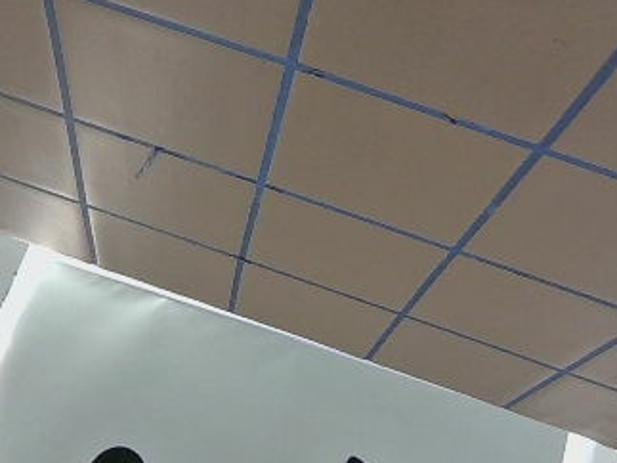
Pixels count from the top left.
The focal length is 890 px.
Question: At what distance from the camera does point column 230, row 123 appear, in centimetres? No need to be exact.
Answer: approximately 95 cm

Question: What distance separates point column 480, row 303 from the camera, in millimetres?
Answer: approximately 1164 mm

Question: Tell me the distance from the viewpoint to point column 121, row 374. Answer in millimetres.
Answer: approximately 2345 mm

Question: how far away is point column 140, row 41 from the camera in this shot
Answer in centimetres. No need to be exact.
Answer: approximately 87 cm

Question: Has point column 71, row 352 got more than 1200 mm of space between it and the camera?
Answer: yes

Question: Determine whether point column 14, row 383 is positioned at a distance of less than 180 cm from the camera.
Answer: no

